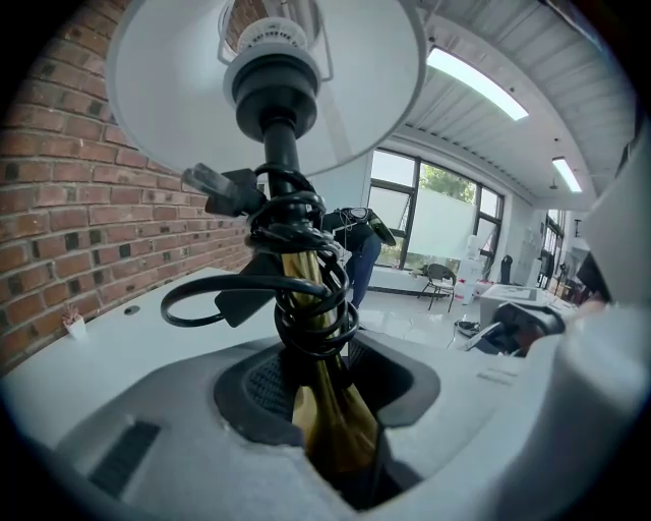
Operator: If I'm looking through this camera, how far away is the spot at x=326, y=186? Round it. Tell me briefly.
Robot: The depth is 2.4 meters.
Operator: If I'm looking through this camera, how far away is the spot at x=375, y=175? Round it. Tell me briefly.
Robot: The depth is 2.4 meters.
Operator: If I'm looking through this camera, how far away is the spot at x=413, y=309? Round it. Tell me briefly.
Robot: The depth is 2.1 meters.
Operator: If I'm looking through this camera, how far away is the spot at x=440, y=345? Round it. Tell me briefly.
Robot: The depth is 1.4 meters.
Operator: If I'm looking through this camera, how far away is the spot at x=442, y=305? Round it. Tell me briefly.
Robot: The depth is 2.3 meters.
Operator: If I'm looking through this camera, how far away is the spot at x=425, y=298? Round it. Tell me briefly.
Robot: The depth is 2.5 meters.
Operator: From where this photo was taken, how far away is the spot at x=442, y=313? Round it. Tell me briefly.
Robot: I'd say 2.0 meters.
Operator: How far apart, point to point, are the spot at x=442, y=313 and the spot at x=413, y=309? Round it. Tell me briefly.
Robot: My estimate is 0.5 meters.
